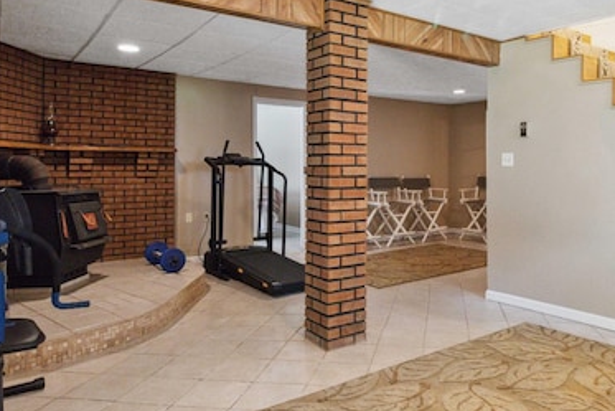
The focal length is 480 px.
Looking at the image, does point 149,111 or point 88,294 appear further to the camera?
point 149,111

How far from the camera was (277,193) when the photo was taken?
29.2 feet

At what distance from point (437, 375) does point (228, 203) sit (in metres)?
4.01

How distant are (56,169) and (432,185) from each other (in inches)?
204

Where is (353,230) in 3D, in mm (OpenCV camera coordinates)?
(304, 153, 3023)

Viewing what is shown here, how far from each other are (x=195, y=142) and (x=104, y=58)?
1280 millimetres

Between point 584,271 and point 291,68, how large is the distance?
3444 mm

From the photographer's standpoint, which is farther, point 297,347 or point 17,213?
point 297,347

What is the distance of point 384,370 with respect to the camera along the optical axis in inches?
104

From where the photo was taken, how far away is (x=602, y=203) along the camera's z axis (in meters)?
3.15

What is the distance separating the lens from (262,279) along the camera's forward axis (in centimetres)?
439

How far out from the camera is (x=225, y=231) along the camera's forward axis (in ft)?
20.0

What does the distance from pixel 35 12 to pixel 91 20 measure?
0.32 m

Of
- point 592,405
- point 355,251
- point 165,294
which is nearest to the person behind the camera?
point 592,405

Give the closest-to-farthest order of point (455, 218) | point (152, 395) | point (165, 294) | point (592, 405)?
point (592, 405)
point (152, 395)
point (165, 294)
point (455, 218)

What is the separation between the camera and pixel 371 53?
4316 mm

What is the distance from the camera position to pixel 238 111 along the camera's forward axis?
6064mm

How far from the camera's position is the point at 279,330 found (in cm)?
340

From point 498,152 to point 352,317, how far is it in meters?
1.95

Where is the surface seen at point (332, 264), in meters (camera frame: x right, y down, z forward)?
(0.17, 0.36, 2.96)

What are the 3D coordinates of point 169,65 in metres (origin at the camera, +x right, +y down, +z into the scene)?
(-1.36, -1.43, 5.21)

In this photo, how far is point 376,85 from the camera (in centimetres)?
599

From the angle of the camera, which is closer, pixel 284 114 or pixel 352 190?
pixel 352 190
